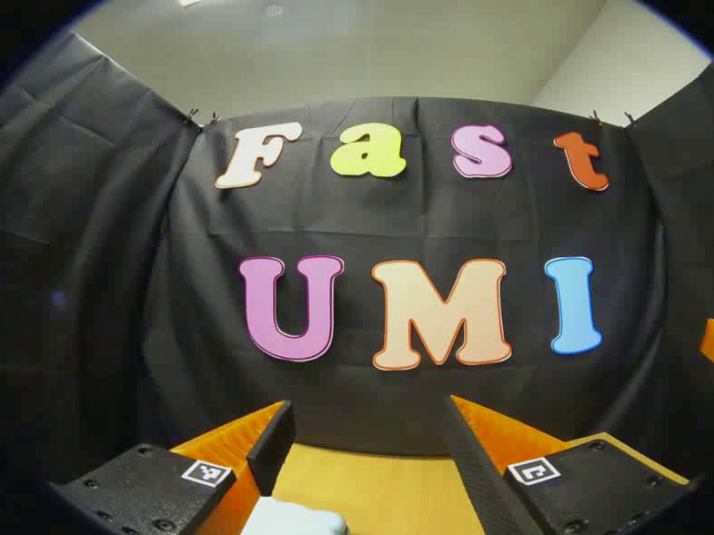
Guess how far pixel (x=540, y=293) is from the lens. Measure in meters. Around 0.641 meters.
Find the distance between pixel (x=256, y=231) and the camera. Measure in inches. Around 30.4 inches.
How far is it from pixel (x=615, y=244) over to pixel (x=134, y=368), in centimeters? Around 156.3 centimeters.
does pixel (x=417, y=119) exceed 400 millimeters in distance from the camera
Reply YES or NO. YES.
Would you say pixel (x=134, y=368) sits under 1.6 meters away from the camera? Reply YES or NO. YES.
